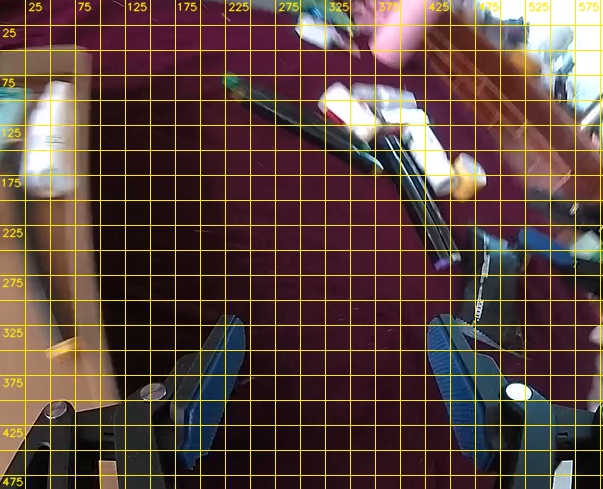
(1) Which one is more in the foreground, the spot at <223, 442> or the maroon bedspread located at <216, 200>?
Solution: the spot at <223, 442>
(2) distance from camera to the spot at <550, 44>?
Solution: 82.8 cm
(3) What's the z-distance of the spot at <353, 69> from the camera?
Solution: 43.4 cm
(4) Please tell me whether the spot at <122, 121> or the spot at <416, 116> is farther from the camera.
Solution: the spot at <416, 116>
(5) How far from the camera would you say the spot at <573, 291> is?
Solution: 35.9 cm
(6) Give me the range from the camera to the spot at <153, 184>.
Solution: 21.4 cm
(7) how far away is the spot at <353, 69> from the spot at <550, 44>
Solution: 95.7 cm
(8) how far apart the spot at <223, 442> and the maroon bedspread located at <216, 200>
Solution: 14.7 cm
